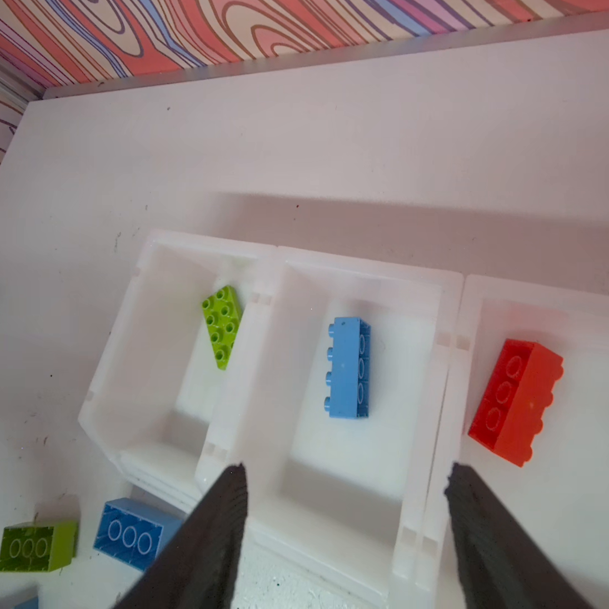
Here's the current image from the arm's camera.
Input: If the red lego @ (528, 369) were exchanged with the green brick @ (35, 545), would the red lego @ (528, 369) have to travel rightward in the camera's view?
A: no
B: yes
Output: A
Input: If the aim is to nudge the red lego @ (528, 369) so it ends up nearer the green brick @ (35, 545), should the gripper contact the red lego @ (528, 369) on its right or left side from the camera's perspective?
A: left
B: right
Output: B
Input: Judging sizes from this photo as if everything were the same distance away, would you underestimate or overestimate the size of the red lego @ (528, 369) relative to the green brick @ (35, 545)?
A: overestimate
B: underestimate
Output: A
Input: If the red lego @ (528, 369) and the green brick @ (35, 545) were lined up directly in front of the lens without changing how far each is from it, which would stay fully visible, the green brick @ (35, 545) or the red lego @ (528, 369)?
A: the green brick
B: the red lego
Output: B
